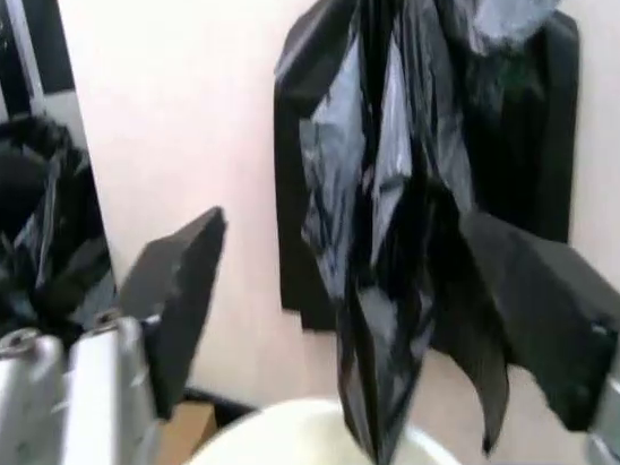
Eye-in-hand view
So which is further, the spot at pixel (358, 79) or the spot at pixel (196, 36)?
the spot at pixel (196, 36)
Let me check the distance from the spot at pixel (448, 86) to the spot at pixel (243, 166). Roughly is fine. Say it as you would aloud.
thirty-two centimetres
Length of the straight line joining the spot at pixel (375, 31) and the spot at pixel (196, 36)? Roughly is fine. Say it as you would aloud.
thirty centimetres
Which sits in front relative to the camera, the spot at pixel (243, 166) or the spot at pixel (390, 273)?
the spot at pixel (390, 273)
